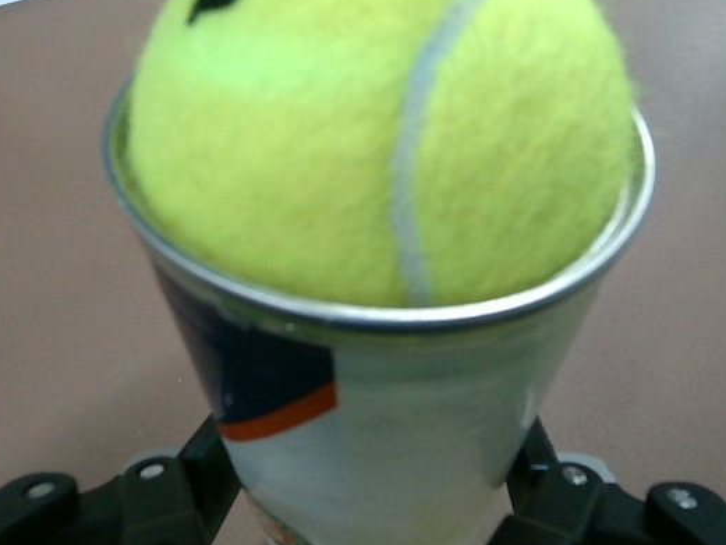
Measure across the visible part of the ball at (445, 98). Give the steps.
Actual size ≈ 6.5 cm
Edge pixels: (128, 98), (633, 98)
Apparent size = 633 - 128 = 505 px
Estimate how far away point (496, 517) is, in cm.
22.8
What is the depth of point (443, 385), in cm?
7.2
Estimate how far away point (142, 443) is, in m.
0.236
